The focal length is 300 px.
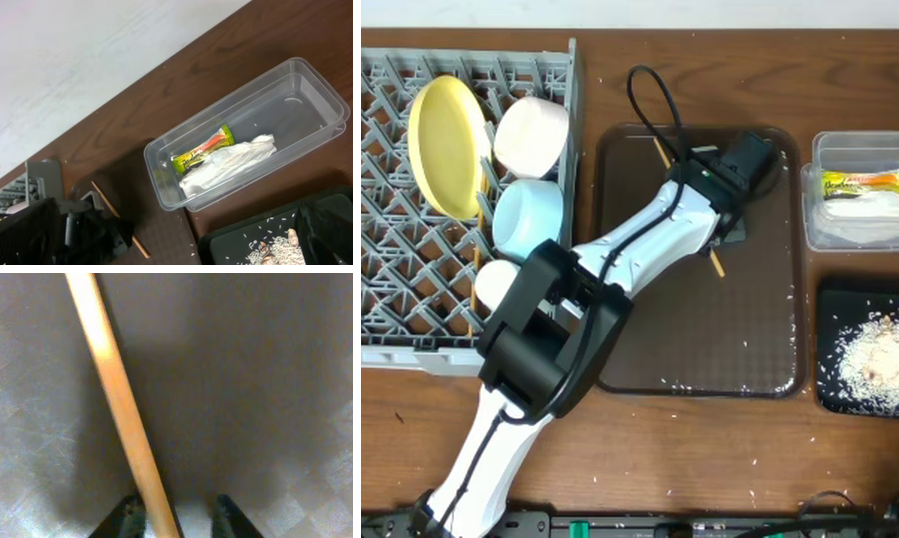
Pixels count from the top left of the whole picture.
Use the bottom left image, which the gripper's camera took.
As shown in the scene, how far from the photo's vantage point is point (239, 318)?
8.9 centimetres

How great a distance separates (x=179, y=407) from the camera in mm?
90

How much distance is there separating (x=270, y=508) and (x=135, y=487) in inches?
1.74

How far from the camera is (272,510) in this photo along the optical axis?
97mm

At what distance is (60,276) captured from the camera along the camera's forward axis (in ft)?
0.271

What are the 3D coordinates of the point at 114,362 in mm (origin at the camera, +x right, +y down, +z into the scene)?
(-18, -12, 85)

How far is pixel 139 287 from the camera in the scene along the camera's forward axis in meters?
0.085

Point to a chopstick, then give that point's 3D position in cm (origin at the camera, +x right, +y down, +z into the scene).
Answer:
(120, 407), at (-1.6, 0.0, 8.6)

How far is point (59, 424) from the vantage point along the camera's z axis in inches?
3.45

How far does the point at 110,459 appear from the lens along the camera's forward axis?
91 millimetres

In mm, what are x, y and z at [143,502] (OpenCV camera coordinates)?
(-10, 30, 91)

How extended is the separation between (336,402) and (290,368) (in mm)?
19

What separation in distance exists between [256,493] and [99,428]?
5.4 cm

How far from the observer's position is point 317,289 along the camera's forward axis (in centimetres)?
8.9

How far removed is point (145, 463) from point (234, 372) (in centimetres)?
3.9
